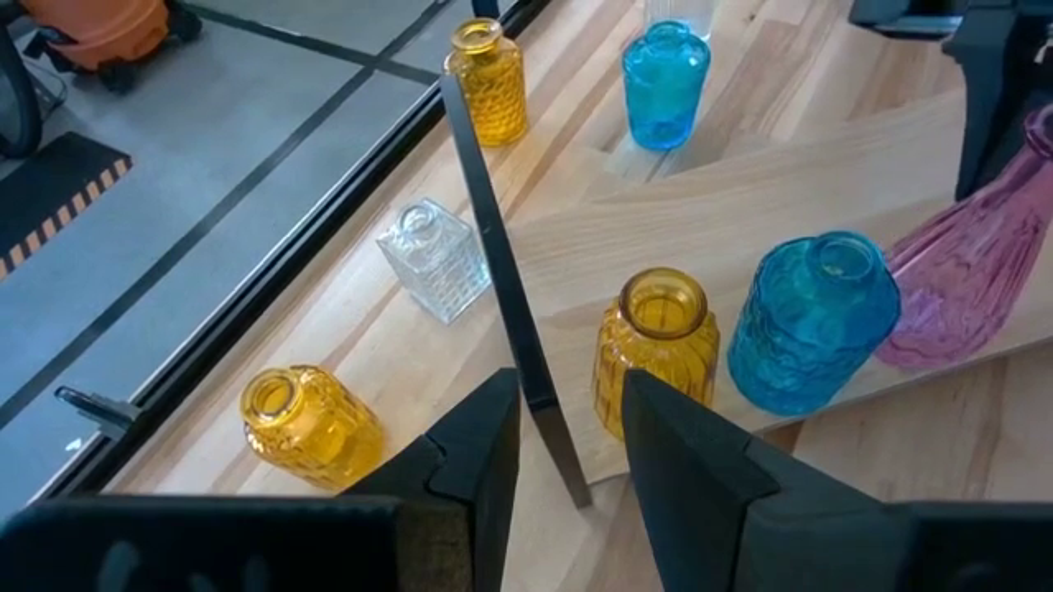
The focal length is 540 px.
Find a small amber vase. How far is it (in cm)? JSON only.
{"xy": [660, 334], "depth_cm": 21.7}
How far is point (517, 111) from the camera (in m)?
0.495
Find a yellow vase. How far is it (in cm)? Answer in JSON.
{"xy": [484, 60], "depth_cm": 44.8}
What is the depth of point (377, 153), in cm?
51.9
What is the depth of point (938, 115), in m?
0.398
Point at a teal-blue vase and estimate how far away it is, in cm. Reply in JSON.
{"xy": [820, 311], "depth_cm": 23.1}
